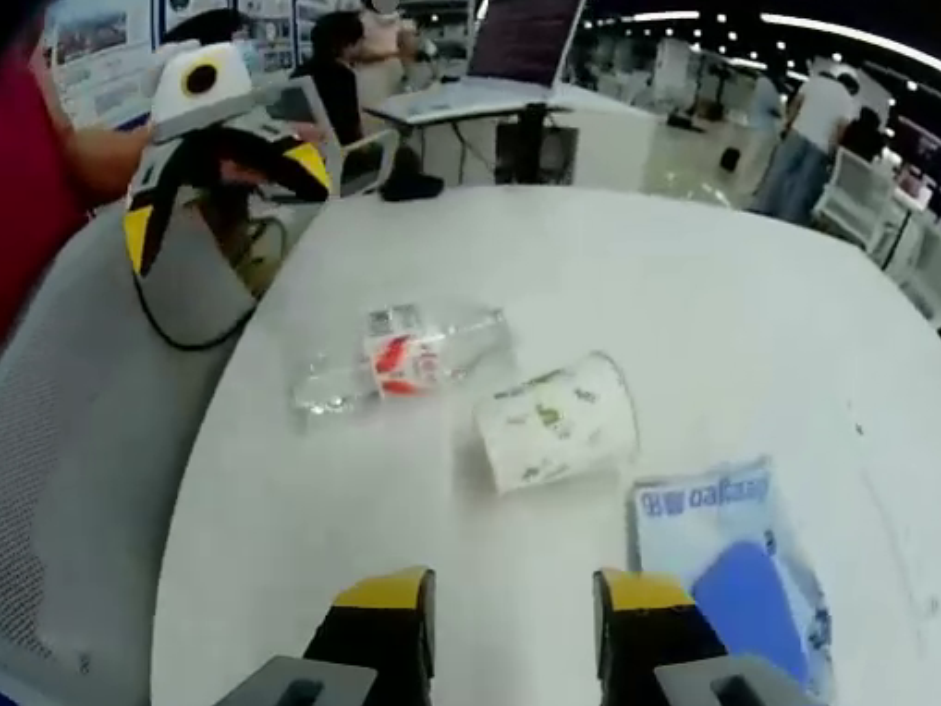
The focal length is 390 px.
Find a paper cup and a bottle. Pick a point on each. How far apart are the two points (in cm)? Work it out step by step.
Paper cup: at (555, 422), depth ~ 19.7 cm
Bottle: at (396, 359), depth ~ 23.9 cm
Offset in the image plane ~ 10.1 cm
Depth offset = 23.9 - 19.7 = 4.2 cm
Straight-line distance = sqrt(offset in the image plane**2 + depth offset**2) = sqrt(10.1**2 + 4.2**2) = 10.9 cm
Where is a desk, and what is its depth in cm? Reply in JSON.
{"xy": [688, 281], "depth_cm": 40.0}
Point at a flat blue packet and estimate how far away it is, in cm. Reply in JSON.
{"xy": [734, 566], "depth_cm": 18.5}
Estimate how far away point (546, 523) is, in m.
0.218
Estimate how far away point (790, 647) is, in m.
0.144
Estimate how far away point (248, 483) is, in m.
0.220
